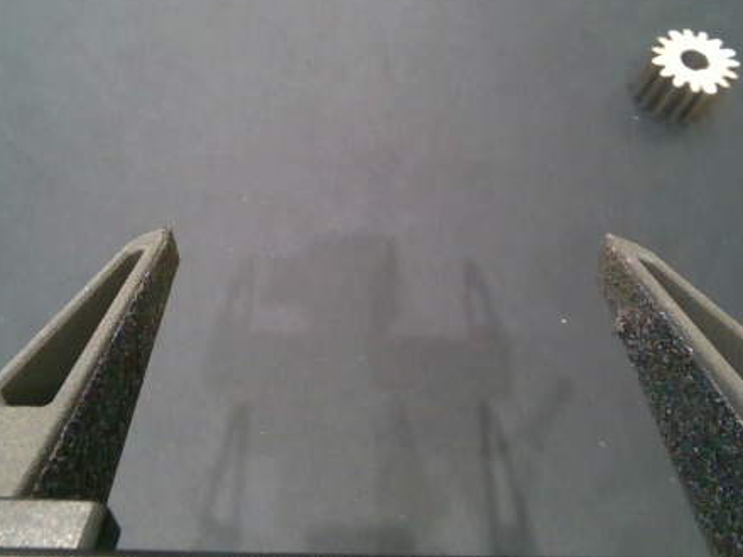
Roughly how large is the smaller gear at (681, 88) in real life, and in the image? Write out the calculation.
True size ≈ 4.7 cm
Opposite edges: (667, 118), (709, 35)
Size in pixels = √((709 − 667)² + (118 − 35)²) = 93 px
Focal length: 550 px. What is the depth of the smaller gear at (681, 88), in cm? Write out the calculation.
Depth = focal length × true size ÷ size in pixels = 550 × 4.7 ÷ 93 = 27.8 cm
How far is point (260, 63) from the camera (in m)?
0.313
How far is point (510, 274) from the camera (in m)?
0.257
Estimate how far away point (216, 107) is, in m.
0.301
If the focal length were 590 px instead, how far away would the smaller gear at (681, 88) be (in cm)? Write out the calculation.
Depth = focal length × true size ÷ size in pixels = 590 × 4.7 ÷ 93 = 29.8 cm
